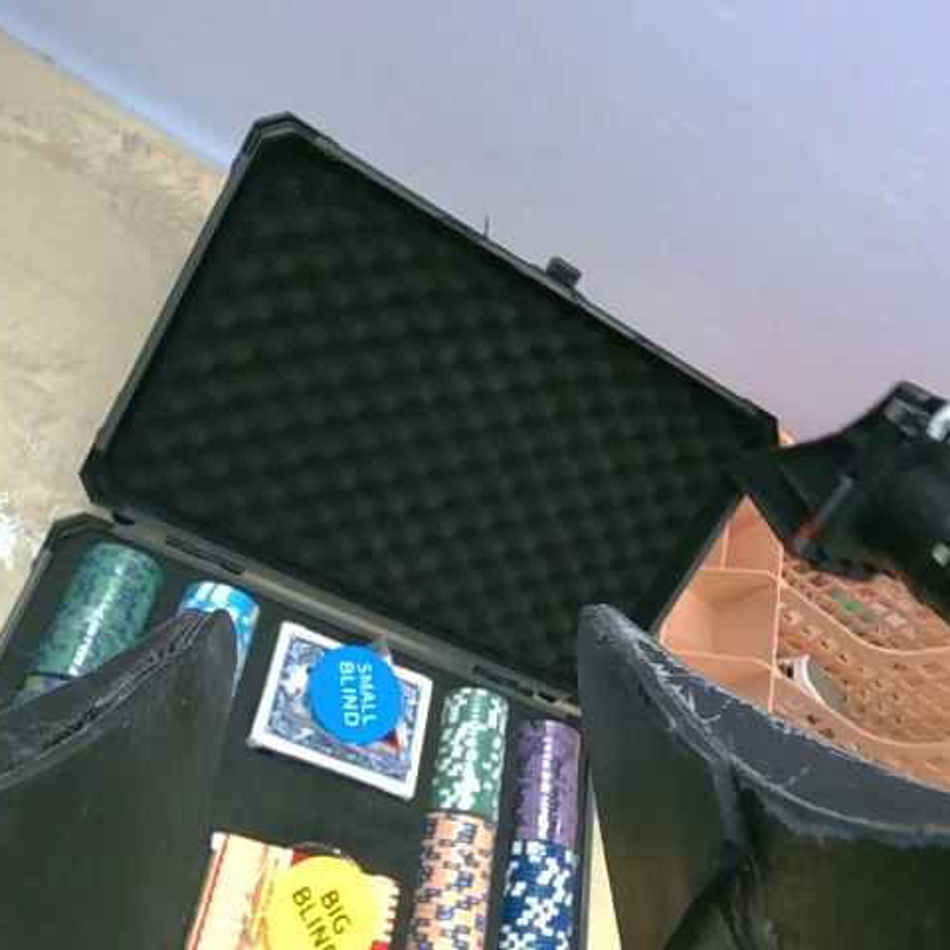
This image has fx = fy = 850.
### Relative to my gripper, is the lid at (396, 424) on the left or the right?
left

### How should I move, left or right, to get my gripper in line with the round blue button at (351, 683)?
left

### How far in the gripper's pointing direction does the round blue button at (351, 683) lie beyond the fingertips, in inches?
5.1 in

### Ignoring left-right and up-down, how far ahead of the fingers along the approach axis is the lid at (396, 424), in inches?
10.6 in

